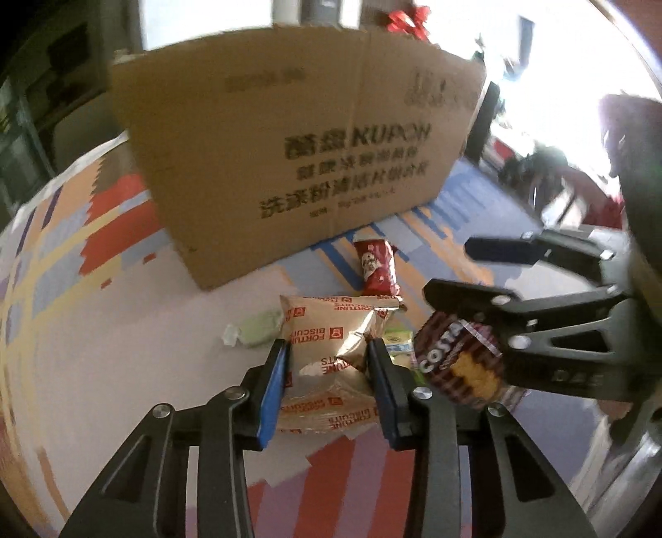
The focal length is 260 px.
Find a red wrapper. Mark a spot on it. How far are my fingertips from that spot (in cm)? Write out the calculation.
Where the fingertips would meet: at (327, 347), depth ≈ 13.1 cm
Red wrapper: at (375, 253), depth ≈ 17.0 cm
Forward = object depth − fingertip depth = 17.0 − 13.1 = 3.9 cm
Right of the fingertips ≈ 3.2 cm
Down from the fingertips ≈ -5.4 cm
Total distance = √(forward² + right² + down²) = √(3.9² + 3.2² + (-5.4)²) = 7.4 cm
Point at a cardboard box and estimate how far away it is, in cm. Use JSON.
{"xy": [272, 140], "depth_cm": 10.0}
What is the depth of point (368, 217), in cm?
19.6
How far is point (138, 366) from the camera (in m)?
0.131
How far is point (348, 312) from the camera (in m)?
0.121
